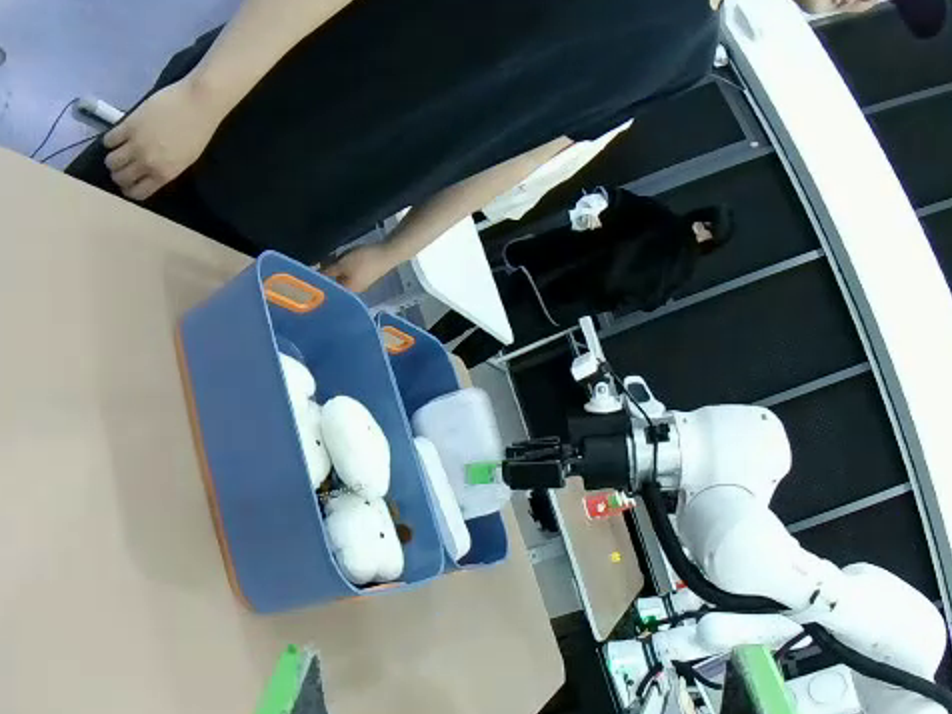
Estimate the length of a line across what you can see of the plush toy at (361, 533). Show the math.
True size ≈ 8.3 cm
Edges: (348, 492), (377, 581)
Apparent size = √((377 - 348)² + (581 - 492)²) = 94 px
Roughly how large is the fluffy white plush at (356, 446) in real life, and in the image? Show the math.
True size ≈ 9.8 cm
Edges: (333, 398), (382, 497)
Apparent size = √((382 - 333)² + (497 - 398)²) = 110 px
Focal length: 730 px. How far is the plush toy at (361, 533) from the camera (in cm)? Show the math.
Depth = focal length × true size / apparent size = 730 × 8.3 / 94 = 64.5 cm
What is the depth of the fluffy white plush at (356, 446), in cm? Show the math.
Depth = focal length × true size / apparent size = 730 × 9.8 / 110 = 65.0 cm
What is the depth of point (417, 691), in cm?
71.0
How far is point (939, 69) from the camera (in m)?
3.831
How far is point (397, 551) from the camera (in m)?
0.646
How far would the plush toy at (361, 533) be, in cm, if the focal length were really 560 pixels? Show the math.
Depth = focal length × true size / apparent size = 560 × 8.3 / 94 = 49.4 cm
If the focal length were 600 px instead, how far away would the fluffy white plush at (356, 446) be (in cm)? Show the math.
Depth = focal length × true size / apparent size = 600 × 9.8 / 110 = 53.5 cm
